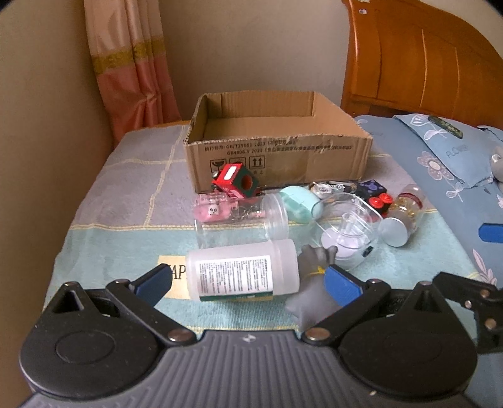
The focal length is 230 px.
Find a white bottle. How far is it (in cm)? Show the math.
Location: (261, 268)
Endpoints: (186, 276), (297, 265)
Size in the image = sqrt((297 - 186)^2 + (276 - 265)^2) = 112 px
True size ≈ 8.1 cm
Distance from the camera = focal length * true size / size in the image = 230 * 8.1 / 112 = 16.6 cm
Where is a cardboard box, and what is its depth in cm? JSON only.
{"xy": [290, 138], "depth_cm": 26.8}
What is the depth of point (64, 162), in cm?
46.2
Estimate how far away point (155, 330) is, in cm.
6.1
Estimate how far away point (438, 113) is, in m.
0.76
